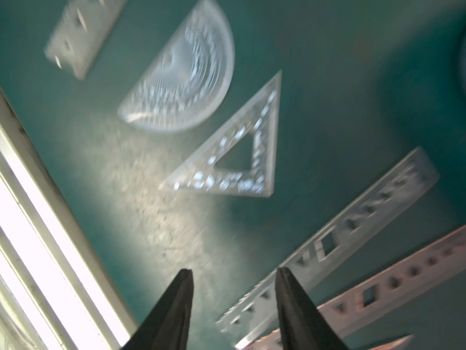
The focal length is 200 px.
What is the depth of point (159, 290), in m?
0.16
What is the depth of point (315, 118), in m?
0.17
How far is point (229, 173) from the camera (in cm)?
16.3
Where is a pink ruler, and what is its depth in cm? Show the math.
Location: (383, 285)
Edges: (395, 263), (414, 297)
Span in the image = sqrt((414 - 395)^2 + (297 - 263)^2) = 39 px
Real span ≈ 3.4 cm
Distance from the camera = focal length * real span / span in the image = 200 * 3.4 / 39 = 17.4 cm
